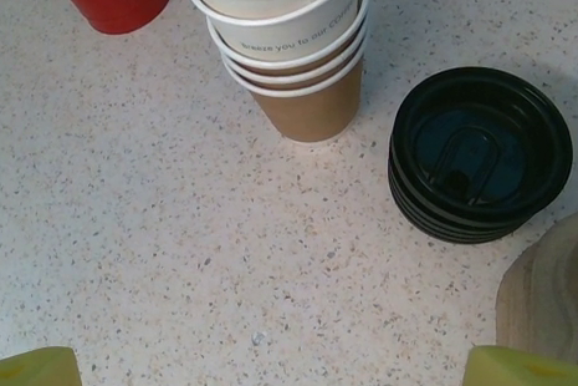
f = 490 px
> Does the black lid at (480, 158) surpass 190 millimeters in width?
no
